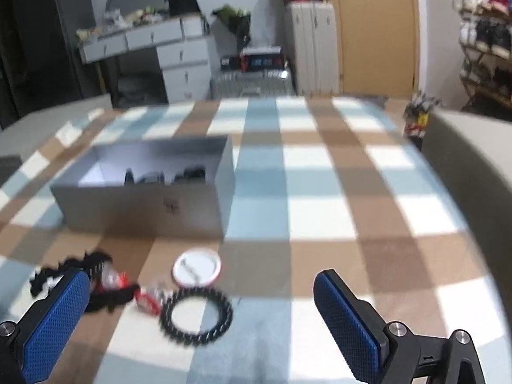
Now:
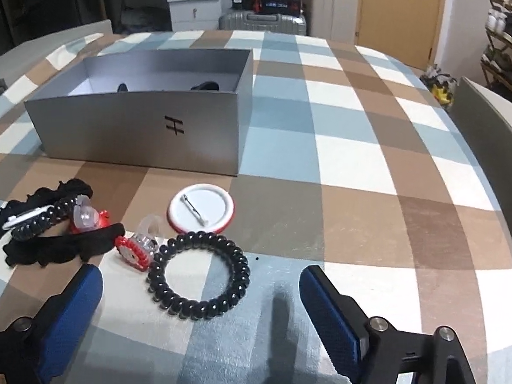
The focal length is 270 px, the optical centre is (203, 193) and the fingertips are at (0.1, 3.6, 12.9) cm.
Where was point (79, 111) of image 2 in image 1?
[96, 197]
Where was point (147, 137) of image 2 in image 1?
[151, 215]
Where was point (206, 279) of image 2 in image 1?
[202, 317]
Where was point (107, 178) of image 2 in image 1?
[123, 249]
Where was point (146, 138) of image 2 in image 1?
[151, 216]
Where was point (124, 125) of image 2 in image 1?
[133, 208]
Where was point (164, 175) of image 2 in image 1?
[166, 243]
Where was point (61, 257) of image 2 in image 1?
[91, 308]
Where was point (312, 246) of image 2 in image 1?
[283, 288]
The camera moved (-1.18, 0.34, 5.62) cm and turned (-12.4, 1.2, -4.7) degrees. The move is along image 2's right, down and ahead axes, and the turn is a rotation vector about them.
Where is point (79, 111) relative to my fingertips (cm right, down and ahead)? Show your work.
Match in image 1: (96, 197)
Lens distortion: too large to triangulate
Depth by eye ≈ 17.9 cm
Right of the camera ≈ -9.2 cm
Down from the camera ≈ -6.1 cm
From the fingertips = (right, down, depth) - fingertips = (-9.2, -6.1, 17.9) - (0.1, 3.6, 12.9) = (-9.3, -9.7, 5.0) cm
Between the fingers? no
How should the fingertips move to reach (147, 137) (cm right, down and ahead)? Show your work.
Match in image 1: (151, 215)
Lens distortion: too large to triangulate
Depth by eye ≈ 18.3 cm
Right of the camera = (x - centre x) · depth / focal length = (147 - 203) · 18.3 / 270 = -3.8 cm
Down from the camera = (y - centre y) · depth / focal length = (137 - 193) · 18.3 / 270 = -3.8 cm
From the fingertips = (right, down, depth) - fingertips = (-3.8, -3.8, 18.3) - (0.1, 3.6, 12.9) = (-3.9, -7.4, 5.4) cm
Between the fingers? no
